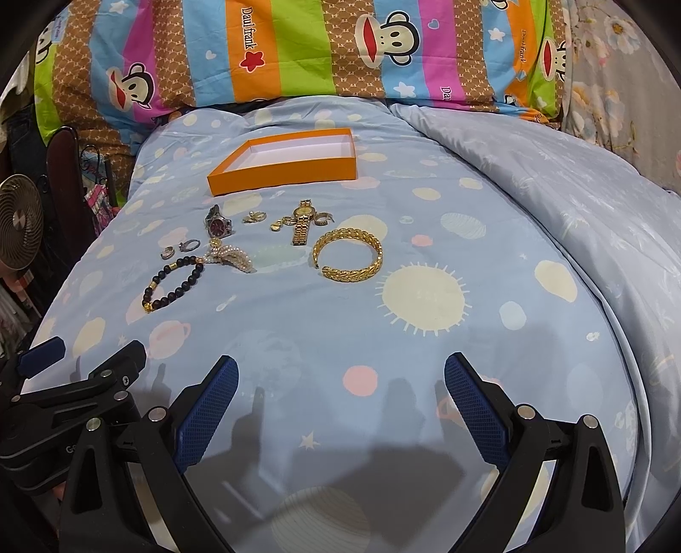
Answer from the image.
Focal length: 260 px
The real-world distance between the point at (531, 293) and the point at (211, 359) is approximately 0.244 m.
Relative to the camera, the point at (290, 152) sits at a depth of 0.442 m.
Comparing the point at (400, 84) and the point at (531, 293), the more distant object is the point at (400, 84).
